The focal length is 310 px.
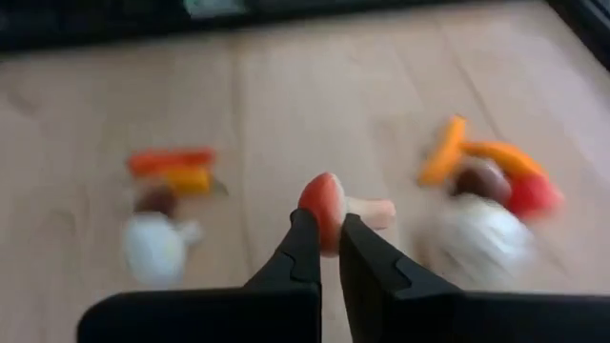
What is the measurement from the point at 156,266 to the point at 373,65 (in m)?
0.206

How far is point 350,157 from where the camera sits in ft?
0.675

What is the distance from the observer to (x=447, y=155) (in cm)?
19.9

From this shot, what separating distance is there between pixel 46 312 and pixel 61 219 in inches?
2.04

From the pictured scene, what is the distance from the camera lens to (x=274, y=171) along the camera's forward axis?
20.0 cm

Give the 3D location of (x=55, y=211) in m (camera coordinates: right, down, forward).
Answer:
(-0.153, 0.024, 0.186)

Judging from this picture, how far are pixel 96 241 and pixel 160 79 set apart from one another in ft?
0.415

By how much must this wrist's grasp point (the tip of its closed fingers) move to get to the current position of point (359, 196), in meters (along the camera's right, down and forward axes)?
(0.022, -0.003, 0.084)

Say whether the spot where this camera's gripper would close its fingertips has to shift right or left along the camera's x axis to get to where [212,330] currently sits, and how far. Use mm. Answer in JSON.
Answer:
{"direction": "left", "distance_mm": 22}

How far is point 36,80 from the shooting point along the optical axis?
234 millimetres

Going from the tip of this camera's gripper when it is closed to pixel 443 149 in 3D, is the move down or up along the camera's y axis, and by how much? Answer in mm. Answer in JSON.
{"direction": "up", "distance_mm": 34}

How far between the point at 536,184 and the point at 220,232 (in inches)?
7.15

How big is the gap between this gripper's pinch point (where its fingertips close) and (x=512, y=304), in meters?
0.075

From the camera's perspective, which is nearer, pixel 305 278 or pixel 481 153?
pixel 305 278

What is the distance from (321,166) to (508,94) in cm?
15.7

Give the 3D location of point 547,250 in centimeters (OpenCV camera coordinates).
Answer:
(14.0, 4.5, 17.8)

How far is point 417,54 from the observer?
251mm

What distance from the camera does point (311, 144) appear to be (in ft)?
0.689

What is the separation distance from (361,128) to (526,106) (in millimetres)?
127

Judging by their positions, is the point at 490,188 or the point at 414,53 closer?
the point at 490,188

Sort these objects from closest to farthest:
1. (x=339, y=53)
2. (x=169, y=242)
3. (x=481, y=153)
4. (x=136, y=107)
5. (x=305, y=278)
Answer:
(x=305, y=278) → (x=169, y=242) → (x=481, y=153) → (x=136, y=107) → (x=339, y=53)

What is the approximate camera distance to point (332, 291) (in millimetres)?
167

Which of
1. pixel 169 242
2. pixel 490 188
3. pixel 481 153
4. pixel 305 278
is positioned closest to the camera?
pixel 305 278

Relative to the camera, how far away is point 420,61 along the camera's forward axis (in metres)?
0.248

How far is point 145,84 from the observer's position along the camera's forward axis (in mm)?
234

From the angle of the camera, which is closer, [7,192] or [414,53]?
[7,192]

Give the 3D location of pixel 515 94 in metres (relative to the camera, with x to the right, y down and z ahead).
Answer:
(0.158, -0.059, 0.233)
